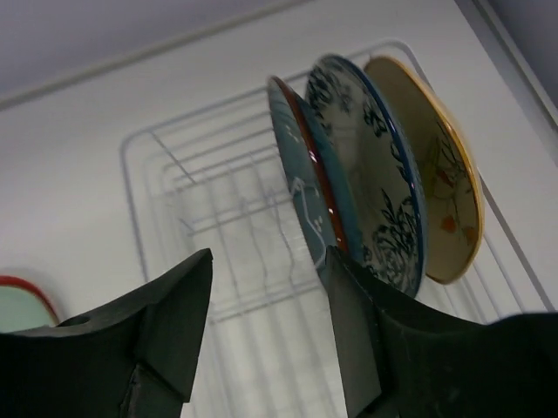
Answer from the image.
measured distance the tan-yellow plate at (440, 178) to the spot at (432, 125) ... 4.3 cm.
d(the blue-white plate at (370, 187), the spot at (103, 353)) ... 24.7 cm.
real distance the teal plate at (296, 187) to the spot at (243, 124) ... 15.0 cm.
